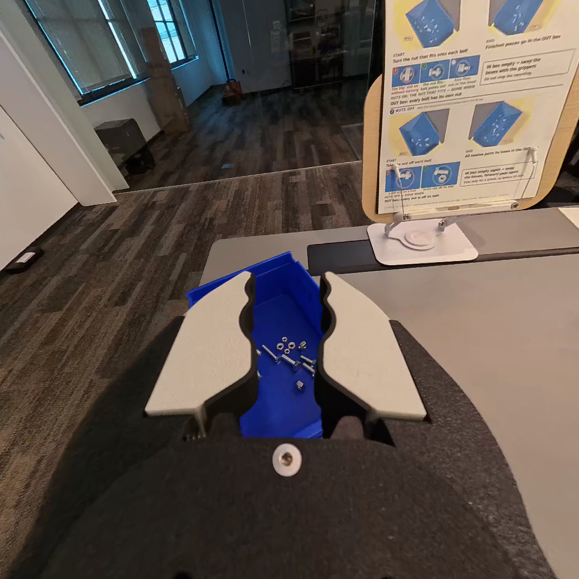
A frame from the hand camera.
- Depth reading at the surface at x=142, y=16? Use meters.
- 3.89 metres.
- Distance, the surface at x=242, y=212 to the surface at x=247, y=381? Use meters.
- 2.33 metres.
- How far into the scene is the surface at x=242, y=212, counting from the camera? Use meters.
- 2.24 metres.
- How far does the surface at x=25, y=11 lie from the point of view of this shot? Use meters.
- 2.42 metres.
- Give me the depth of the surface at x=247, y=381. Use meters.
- 0.07 metres.
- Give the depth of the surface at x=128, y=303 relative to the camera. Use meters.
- 1.61 metres.
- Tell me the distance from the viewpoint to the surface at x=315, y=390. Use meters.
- 0.08 metres.
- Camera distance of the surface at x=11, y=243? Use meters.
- 2.06 metres.
